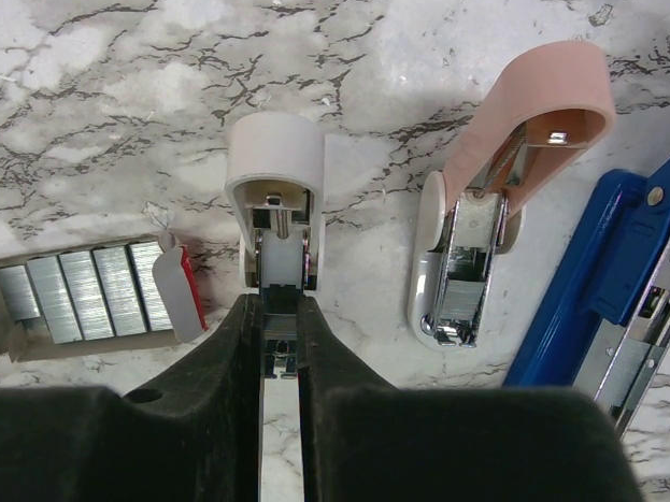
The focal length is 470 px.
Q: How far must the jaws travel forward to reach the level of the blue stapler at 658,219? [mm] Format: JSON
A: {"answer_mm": 14}
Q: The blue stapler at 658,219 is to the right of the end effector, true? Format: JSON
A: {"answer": true}
